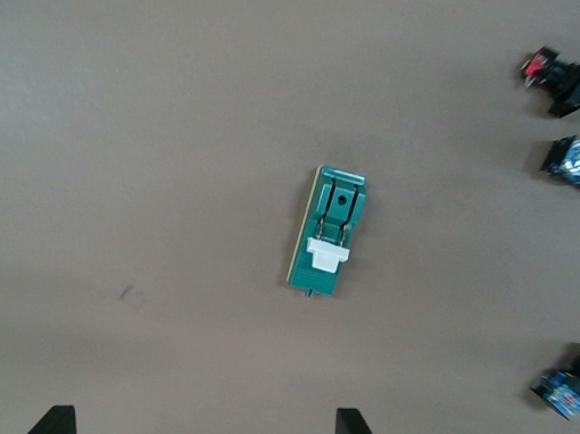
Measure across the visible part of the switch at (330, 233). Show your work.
Actual size ≈ 4.6 cm
Endpoints: (302, 226), (349, 239)
Size in pixels = √((349 - 302)² + (239 - 226)²) = 49 px
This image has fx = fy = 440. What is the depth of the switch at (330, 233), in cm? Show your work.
Depth = focal length × actual size / size in pixels = 440 × 4.6 / 49 = 41.3 cm
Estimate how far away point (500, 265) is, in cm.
45.8
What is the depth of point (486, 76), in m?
0.43
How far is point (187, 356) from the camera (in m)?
0.47
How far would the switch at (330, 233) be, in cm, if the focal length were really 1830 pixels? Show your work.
Depth = focal length × actual size / size in pixels = 1830 × 4.6 / 49 = 171.8 cm
